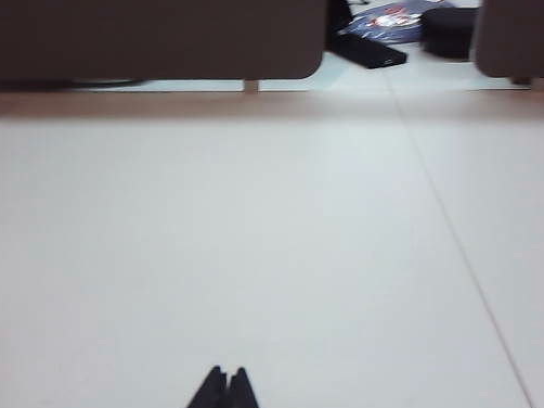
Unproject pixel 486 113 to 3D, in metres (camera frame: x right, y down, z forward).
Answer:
(0.267, -0.113, 0.612)

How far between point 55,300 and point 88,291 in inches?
0.85

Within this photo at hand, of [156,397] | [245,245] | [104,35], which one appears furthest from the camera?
[104,35]

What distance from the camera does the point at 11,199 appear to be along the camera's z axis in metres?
0.468

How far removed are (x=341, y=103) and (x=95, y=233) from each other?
1.234 ft

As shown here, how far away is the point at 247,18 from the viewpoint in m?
0.627

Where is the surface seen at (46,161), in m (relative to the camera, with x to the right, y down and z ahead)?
(-0.243, -0.046, 0.534)

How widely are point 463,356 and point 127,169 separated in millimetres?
364

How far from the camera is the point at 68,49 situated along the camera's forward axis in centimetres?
67.3

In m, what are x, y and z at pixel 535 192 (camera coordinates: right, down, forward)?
(0.240, -0.010, 0.448)

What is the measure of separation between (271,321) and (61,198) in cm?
25.9

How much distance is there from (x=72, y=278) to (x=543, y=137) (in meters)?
0.502

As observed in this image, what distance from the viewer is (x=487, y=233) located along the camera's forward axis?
39.6 cm

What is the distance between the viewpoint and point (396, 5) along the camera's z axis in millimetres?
1030

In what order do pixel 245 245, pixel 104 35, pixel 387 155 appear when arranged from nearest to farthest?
pixel 245 245, pixel 387 155, pixel 104 35

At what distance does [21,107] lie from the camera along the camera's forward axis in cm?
67.3

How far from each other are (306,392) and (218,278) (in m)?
0.115

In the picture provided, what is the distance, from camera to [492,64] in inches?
25.62

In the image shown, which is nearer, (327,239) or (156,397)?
(156,397)

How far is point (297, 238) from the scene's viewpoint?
40.0 cm

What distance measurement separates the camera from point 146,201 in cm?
45.6

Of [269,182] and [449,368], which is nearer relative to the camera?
[449,368]

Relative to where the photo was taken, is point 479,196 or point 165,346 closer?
point 165,346
